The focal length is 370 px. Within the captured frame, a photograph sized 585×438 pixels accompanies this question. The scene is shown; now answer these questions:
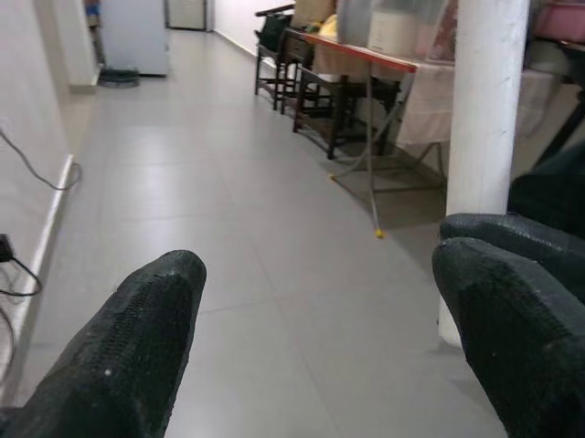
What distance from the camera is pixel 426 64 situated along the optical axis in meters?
1.103

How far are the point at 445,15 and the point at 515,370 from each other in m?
1.284

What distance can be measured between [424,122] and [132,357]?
4.096 feet

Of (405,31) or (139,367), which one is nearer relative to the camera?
(139,367)

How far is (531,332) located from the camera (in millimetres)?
65

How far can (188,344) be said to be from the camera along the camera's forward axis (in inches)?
3.71

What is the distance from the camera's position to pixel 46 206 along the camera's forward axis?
4.125 feet

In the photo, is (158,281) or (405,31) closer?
(158,281)

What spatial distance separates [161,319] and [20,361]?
1136 millimetres

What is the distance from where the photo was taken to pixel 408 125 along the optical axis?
1171 mm

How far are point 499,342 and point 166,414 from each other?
0.067 meters

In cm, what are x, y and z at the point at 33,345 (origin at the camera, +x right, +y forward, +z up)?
(-70.2, 99.8, -33.5)

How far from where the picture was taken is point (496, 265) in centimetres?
7.7

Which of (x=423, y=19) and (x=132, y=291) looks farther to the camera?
(x=423, y=19)

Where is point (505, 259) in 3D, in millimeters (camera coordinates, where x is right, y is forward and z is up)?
(43, 77, -8)

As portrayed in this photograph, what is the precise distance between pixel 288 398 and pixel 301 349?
151mm

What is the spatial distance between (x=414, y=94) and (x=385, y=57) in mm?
176

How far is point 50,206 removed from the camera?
1.305 m

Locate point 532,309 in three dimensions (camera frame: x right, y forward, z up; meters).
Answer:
(0.042, 0.066, -0.016)

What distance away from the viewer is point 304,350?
107.4 centimetres

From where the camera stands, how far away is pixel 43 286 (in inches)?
45.02
